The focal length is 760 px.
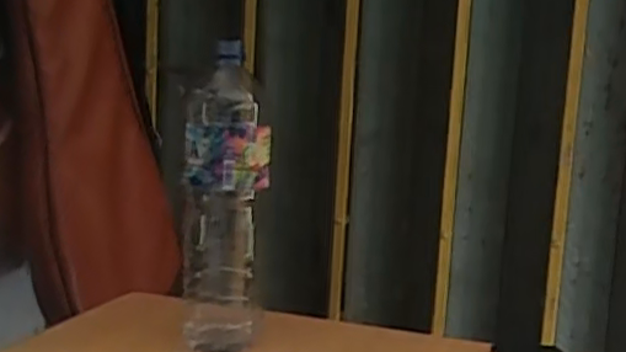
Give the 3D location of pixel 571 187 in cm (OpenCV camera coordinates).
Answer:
(38.1, 1.7, 110.4)

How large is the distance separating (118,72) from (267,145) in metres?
0.35

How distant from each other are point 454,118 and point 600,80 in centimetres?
22.8

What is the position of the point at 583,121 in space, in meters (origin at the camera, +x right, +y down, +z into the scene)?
(0.385, -0.078, 1.067)

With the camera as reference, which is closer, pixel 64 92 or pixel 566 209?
pixel 64 92

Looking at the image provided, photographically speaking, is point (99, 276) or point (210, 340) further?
point (99, 276)

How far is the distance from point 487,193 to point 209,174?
552 mm

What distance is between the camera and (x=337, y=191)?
3.647 feet

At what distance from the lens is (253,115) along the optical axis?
2.403 feet

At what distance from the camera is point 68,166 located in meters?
0.99

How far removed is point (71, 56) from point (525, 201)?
2.259 feet

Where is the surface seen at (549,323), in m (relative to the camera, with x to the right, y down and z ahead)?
(0.350, 0.218, 1.107)

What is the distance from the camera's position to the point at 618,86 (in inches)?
42.81

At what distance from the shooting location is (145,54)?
43.53 inches

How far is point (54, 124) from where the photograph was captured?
0.97 metres

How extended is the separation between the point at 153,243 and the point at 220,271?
35.9 cm

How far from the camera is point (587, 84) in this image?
1.03 meters

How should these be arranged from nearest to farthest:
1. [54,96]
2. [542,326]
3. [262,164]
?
[262,164], [54,96], [542,326]

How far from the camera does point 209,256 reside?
0.80 metres

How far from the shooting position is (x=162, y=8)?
113.7cm

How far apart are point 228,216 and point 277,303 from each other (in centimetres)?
49.7

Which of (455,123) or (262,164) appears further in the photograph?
(455,123)

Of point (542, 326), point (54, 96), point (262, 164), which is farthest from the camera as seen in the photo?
point (542, 326)
